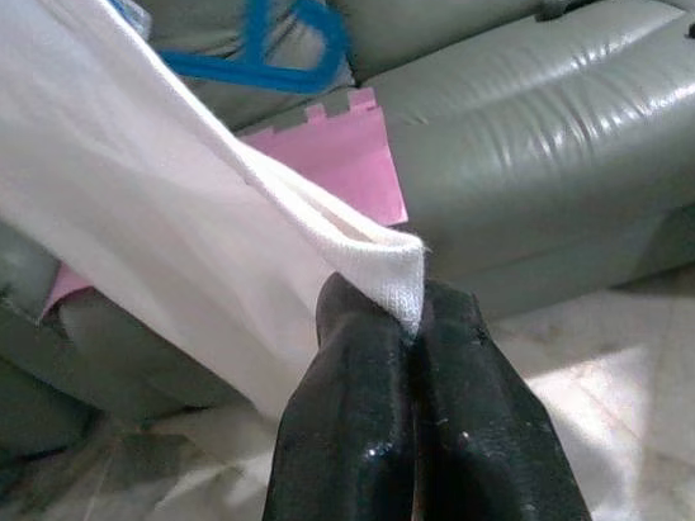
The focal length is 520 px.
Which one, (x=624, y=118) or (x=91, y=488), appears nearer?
(x=624, y=118)

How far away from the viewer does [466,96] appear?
822 mm

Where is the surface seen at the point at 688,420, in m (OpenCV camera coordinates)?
(0.534, 0.251, 0.779)

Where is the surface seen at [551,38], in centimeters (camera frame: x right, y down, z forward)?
(35.2, -38.4, 87.6)

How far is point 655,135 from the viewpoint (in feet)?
2.317

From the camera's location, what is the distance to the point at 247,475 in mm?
967

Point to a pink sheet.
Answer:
(332,173)

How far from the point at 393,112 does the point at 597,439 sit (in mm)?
635

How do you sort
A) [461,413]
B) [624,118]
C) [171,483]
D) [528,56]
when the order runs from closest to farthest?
[461,413], [624,118], [528,56], [171,483]

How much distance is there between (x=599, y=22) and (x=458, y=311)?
98.1cm

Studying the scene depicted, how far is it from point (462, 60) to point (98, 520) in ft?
3.694

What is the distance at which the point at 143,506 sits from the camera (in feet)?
3.286

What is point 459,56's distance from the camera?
3.027 feet

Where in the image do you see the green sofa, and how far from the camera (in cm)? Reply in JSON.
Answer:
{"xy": [562, 127], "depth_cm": 71.5}

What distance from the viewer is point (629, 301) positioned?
36.68 inches

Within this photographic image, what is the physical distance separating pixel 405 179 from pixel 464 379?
717mm

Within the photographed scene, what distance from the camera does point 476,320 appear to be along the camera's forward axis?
7.3 centimetres

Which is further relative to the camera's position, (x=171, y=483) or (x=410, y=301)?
(x=171, y=483)

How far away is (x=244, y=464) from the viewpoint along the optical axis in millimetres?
988
